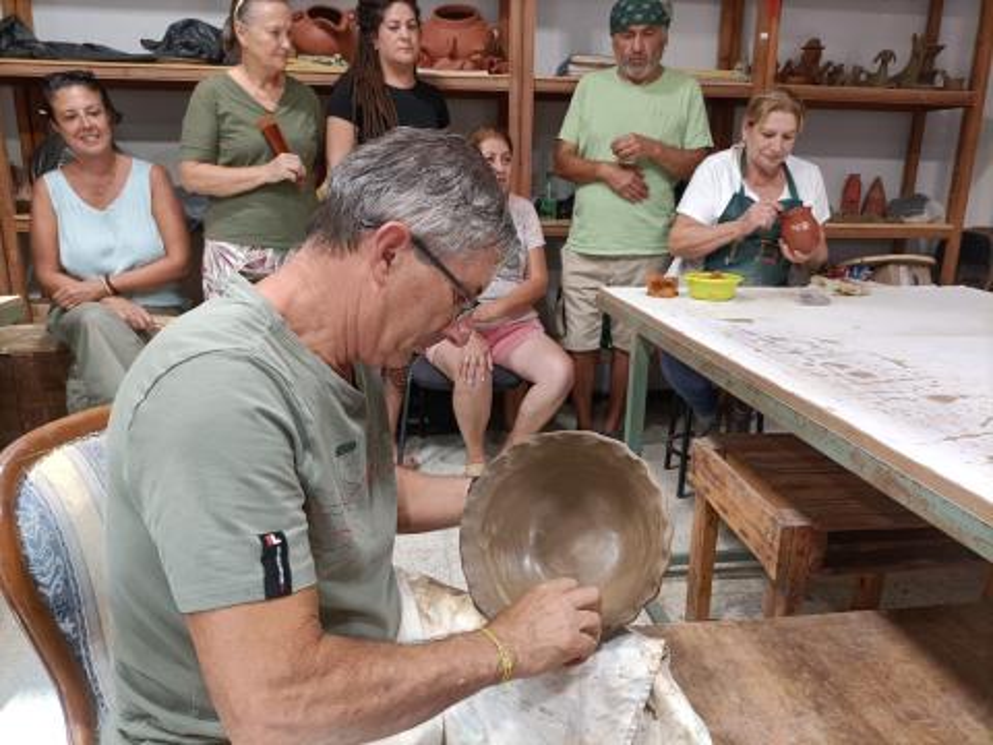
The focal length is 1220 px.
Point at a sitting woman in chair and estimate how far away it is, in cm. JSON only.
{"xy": [505, 328], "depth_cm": 419.2}
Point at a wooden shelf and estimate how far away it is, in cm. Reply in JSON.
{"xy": [832, 228], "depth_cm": 481.0}
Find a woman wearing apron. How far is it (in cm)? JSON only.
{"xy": [745, 218], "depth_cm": 358.6}
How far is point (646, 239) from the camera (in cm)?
434.7
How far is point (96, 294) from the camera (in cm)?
392.9
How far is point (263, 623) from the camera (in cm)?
184.4
